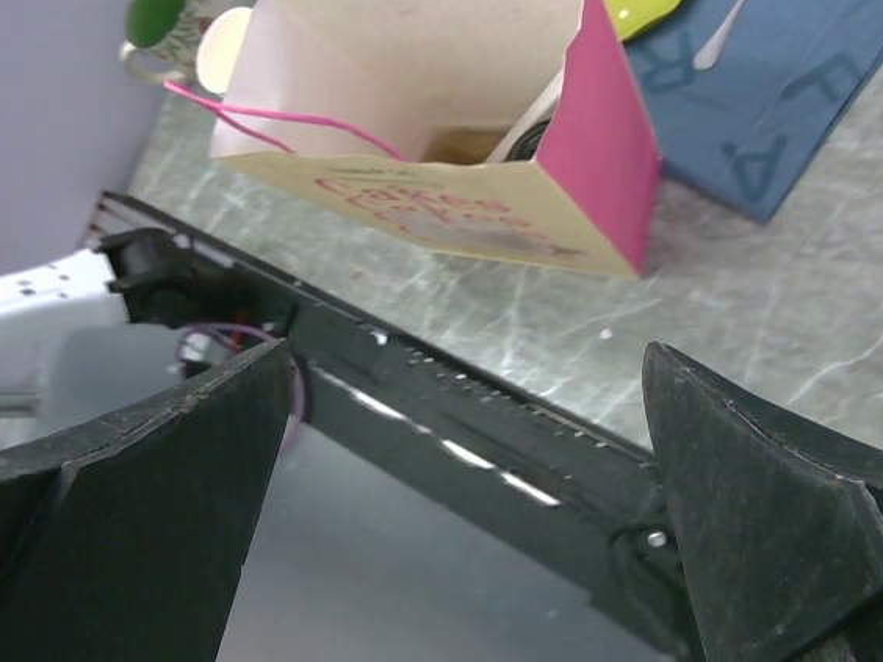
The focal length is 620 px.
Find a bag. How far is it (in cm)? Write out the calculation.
Pixel: (409, 58)
Edges: (235, 65), (647, 117)
Apparent span = √((647 − 235)² + (117 − 65)²) = 415 px
Real span ≈ 27.3 cm
Distance from the camera = focal length × real span ÷ apparent span = 620 × 27.3 ÷ 415 = 40.8 cm
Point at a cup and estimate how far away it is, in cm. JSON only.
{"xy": [169, 13], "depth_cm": 69.5}
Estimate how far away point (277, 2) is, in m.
0.381
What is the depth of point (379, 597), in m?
0.569
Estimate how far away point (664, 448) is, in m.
0.132
